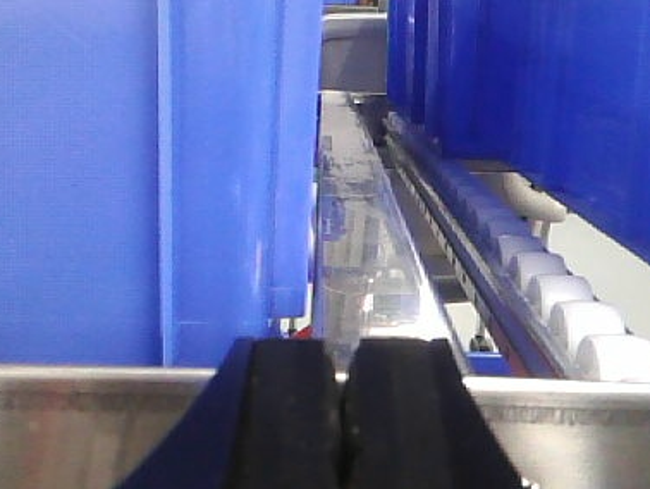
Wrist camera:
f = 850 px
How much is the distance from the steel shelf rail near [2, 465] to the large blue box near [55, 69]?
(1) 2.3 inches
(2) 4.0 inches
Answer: (2) 4.0 inches
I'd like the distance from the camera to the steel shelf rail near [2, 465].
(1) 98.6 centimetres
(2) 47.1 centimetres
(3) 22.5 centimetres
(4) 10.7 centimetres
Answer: (3) 22.5 centimetres
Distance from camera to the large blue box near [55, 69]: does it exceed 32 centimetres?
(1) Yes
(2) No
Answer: (2) No
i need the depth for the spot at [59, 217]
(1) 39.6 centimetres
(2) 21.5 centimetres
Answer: (2) 21.5 centimetres
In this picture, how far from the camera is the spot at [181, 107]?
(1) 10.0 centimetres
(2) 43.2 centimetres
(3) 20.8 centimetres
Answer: (3) 20.8 centimetres
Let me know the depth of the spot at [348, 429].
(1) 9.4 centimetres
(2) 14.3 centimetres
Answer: (1) 9.4 centimetres
